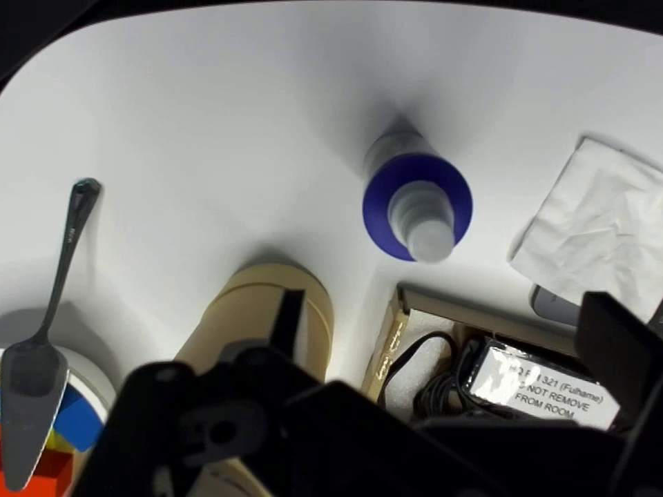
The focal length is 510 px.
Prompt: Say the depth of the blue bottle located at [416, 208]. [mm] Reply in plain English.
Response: The range from the camera to the blue bottle located at [416, 208] is 229 millimetres.

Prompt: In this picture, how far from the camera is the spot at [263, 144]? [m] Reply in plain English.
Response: The spot at [263, 144] has a depth from the camera of 0.36 metres.

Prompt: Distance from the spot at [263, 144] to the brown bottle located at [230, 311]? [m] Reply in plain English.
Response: Straight-line distance, the brown bottle located at [230, 311] to the spot at [263, 144]: 0.13 metres.

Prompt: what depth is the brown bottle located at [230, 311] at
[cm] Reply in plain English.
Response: The brown bottle located at [230, 311] appears at a camera distance of 31 centimetres.

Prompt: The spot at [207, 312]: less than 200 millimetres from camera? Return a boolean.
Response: false

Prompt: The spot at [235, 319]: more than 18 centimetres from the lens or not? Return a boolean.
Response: true

